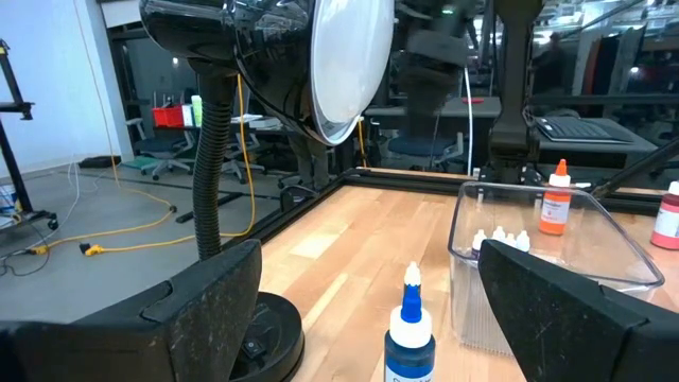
How far from the camera would you say the spot at 225,90 is? around 0.24 m
In this image, is the spot at 87,132 over 8 m away from the camera? no
If I drew a straight line from the spot at 225,90 to the spot at 501,158, how long would it be? around 0.59 m
Of the spot at 52,188 and the spot at 501,158, which has the smaller depth? the spot at 501,158
does the camera sit more than 1.7 m from the spot at 566,38 yes
Nearer to camera: the spot at 282,18, or the spot at 51,278? the spot at 282,18
Determine the distance from the spot at 51,278 to the spot at 282,18. around 1.80 m
